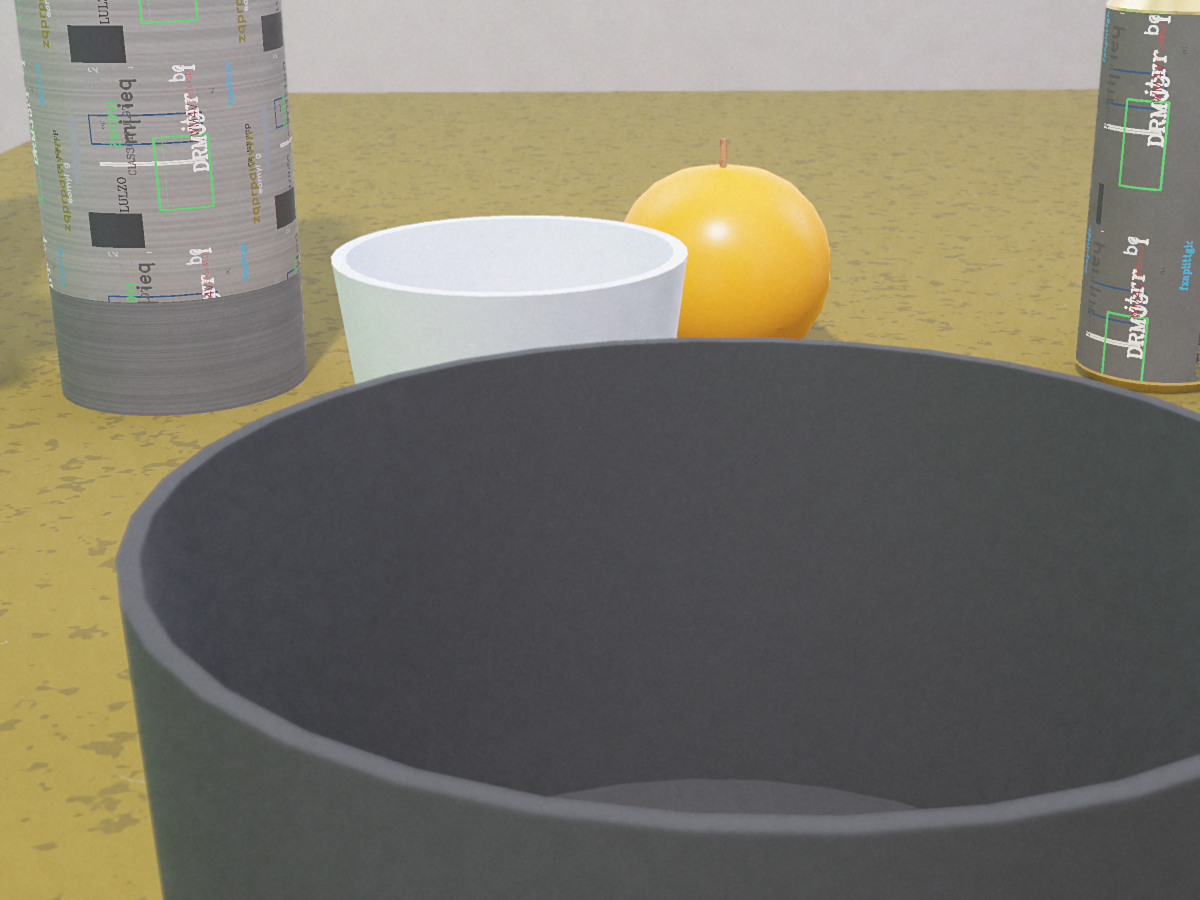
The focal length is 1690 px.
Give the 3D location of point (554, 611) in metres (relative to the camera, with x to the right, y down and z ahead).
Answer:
(-0.009, 0.031, 0.325)

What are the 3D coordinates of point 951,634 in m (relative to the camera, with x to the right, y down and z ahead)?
(0.066, 0.035, 0.317)

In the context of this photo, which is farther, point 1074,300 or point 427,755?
point 1074,300

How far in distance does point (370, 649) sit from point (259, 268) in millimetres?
305

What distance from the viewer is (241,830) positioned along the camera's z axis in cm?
18.6

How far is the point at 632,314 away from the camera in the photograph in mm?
355

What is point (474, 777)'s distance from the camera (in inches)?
12.85

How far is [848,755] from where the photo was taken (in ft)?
1.098

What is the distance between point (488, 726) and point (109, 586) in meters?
0.162

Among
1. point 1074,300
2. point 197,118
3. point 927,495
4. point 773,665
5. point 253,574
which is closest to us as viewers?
point 253,574

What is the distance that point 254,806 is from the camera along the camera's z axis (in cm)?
18.2

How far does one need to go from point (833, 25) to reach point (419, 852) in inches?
117.13

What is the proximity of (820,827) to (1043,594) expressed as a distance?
156 mm

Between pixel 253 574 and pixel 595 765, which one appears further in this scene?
pixel 595 765

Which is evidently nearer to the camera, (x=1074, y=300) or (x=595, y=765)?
(x=595, y=765)

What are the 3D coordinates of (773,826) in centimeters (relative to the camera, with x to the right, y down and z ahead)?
(1.6, 3.5, 15.8)

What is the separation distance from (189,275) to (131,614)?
380 mm

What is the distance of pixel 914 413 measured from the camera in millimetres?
309

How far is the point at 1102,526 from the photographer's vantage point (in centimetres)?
28.9

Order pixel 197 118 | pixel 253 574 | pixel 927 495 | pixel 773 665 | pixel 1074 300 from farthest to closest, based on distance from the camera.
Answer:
pixel 1074 300 → pixel 197 118 → pixel 773 665 → pixel 927 495 → pixel 253 574

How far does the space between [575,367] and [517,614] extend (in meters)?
0.049

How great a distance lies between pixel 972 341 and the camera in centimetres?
65.7

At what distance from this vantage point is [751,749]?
34.0 centimetres
